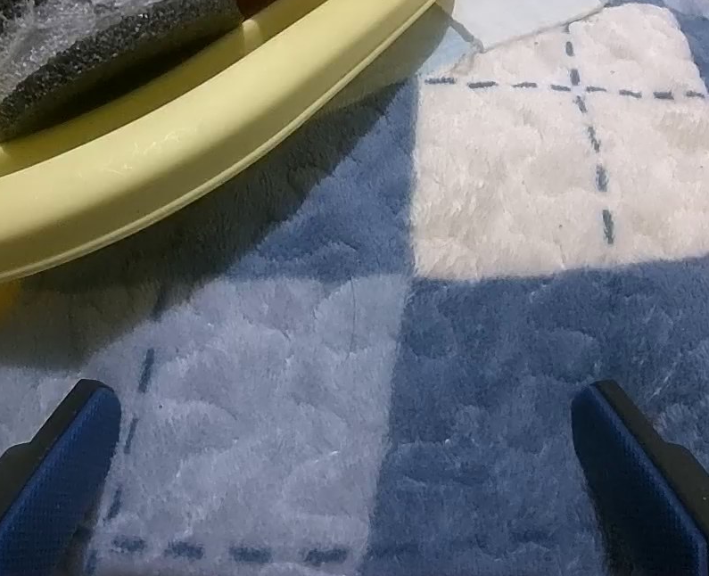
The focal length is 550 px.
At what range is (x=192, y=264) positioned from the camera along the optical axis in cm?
13.0

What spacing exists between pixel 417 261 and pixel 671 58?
0.145m

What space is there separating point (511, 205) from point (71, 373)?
4.52 inches

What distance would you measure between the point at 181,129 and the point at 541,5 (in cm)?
16.8

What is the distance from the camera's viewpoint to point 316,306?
0.124m

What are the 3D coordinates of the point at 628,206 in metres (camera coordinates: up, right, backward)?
(0.021, 0.076, -0.140)

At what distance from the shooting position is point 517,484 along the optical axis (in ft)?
0.338

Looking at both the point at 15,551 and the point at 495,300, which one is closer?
the point at 15,551

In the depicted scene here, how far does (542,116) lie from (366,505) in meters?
0.122

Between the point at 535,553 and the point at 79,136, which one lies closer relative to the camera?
the point at 535,553

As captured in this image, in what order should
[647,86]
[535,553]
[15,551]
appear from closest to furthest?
1. [15,551]
2. [535,553]
3. [647,86]

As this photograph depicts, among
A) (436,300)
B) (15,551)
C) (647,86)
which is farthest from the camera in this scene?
(647,86)

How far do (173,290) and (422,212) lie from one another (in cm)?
6.4

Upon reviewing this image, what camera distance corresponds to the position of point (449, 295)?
0.127 meters

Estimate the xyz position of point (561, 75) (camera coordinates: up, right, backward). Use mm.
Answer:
(70, 70, -170)

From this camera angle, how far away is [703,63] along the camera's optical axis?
7.10 inches

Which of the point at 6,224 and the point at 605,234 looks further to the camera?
the point at 605,234

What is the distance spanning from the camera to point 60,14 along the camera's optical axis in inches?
4.43

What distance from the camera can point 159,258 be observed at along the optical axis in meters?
0.130

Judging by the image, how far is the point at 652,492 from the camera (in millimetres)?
79

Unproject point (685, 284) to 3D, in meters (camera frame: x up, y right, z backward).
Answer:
(-0.001, 0.085, -0.126)

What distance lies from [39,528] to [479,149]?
13.8 cm

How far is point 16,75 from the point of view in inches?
4.45
